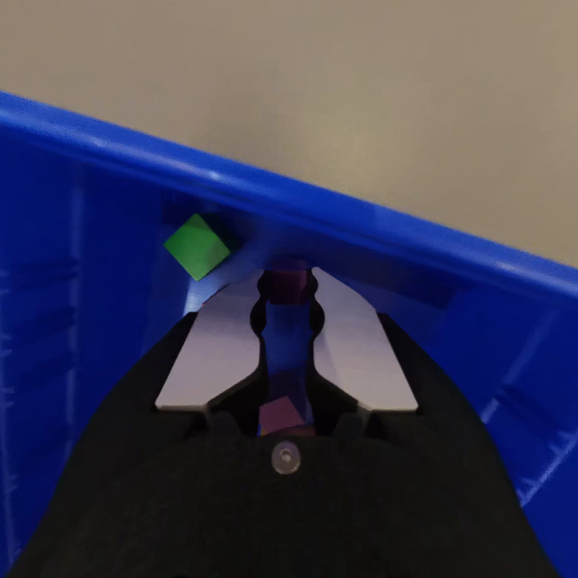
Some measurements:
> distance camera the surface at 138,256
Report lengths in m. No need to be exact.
Around 0.14 m.
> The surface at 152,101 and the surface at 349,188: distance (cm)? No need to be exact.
~12 cm
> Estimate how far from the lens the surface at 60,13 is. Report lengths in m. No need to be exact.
It's about 0.12 m away.
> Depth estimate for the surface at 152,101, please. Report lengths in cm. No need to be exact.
About 13 cm.
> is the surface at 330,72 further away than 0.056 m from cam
Yes.
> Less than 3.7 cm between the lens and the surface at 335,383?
No.
